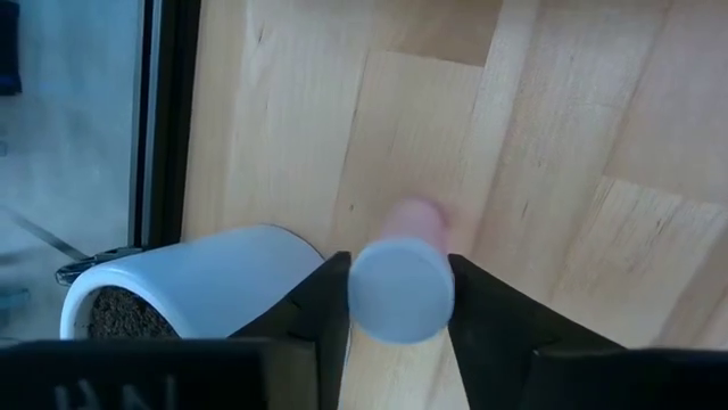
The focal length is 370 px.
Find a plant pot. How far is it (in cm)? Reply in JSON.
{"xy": [211, 280], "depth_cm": 13.6}
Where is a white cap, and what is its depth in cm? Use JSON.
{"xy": [400, 275], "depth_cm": 8.5}
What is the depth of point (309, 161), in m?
0.173
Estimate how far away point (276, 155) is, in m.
0.180
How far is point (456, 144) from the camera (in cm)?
14.1
